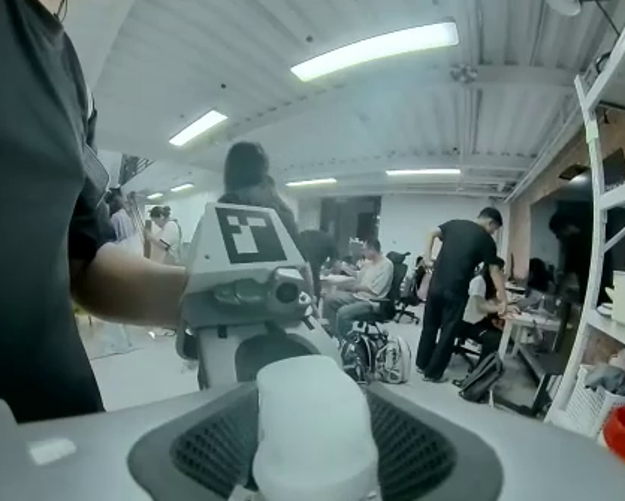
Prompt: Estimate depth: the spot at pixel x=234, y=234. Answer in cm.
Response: 16.6 cm.

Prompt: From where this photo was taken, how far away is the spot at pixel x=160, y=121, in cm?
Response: 274.4 cm.

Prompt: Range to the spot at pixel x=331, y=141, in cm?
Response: 356.1 cm.

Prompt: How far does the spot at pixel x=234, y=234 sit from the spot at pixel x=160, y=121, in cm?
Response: 385.3 cm.

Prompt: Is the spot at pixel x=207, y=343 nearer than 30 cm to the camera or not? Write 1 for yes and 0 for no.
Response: 1

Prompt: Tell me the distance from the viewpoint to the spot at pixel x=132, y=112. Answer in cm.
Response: 238.1 cm.

